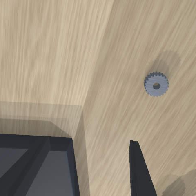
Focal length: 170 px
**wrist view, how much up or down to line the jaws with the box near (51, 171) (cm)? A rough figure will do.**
Go 13 centimetres down.

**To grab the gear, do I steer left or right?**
right

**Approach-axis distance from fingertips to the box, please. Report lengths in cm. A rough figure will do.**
9 centimetres or so.

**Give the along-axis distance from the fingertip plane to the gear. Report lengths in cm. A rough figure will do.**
Looks like 10 centimetres.

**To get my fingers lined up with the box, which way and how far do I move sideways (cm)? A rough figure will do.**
Close to 8 centimetres left.

